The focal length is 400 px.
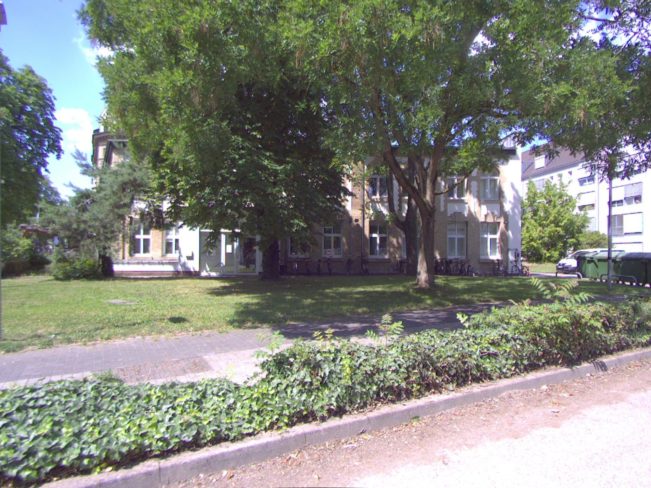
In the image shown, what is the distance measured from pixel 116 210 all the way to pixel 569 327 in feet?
55.1

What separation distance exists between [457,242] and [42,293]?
2243 cm

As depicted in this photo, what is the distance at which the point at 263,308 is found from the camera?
8340 mm

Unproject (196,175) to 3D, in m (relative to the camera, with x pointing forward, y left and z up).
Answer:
(11.31, 3.66, 1.87)

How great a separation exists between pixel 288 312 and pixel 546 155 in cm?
604

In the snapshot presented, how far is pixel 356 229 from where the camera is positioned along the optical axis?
2496cm

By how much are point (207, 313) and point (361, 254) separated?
17871mm

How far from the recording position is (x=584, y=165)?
11367mm

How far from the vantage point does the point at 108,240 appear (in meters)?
17.0

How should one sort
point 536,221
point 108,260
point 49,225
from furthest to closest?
point 536,221 > point 108,260 > point 49,225

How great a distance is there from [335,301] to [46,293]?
8647mm

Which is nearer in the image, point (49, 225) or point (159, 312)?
point (159, 312)

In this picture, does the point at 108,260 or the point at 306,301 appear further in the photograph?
the point at 108,260

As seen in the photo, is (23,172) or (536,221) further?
(536,221)

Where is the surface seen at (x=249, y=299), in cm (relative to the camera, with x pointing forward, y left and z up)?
(992, 189, -132)

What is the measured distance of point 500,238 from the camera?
25629mm

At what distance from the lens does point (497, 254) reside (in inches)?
1010

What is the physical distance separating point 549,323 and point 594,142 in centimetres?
330

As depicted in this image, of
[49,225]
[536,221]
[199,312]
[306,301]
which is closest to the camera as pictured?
[199,312]

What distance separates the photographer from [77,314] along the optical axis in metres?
7.53

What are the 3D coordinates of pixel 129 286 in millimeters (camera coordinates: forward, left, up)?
(13563, 6690, -1397)

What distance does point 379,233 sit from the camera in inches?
1001

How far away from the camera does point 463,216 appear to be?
25.5 metres
